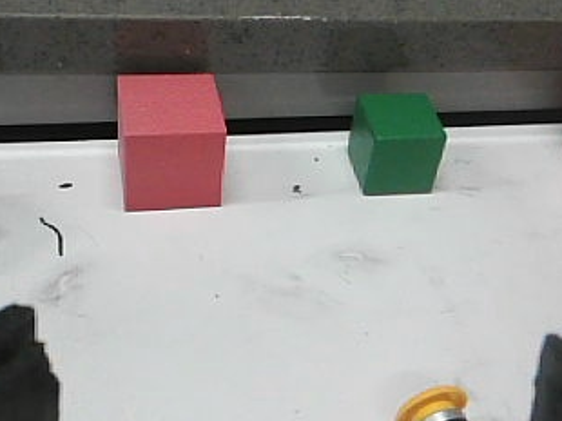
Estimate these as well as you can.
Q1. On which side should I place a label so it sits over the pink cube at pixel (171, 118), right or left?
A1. left

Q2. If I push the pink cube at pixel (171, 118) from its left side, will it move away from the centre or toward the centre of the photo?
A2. toward the centre

